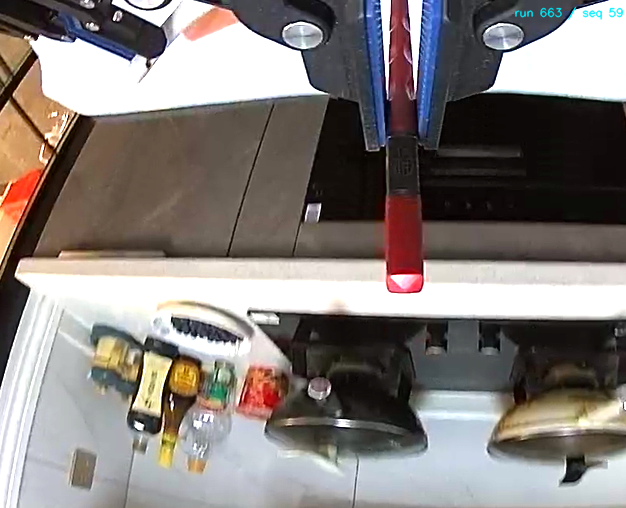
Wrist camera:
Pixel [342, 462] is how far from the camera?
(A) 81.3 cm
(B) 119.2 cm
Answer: B
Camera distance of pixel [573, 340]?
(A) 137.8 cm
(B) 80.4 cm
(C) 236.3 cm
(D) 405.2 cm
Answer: B
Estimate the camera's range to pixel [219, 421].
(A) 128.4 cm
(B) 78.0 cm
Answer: A
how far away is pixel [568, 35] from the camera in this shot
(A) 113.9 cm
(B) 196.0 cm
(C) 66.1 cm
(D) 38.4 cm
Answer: D
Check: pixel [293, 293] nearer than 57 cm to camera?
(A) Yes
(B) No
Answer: B
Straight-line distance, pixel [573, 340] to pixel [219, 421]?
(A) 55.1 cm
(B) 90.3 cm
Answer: B
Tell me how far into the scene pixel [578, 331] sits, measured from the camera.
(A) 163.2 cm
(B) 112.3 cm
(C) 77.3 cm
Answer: C
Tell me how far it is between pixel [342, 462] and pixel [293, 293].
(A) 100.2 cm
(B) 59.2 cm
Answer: B
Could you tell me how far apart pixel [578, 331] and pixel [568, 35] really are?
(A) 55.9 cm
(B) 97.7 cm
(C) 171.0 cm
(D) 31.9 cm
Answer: A
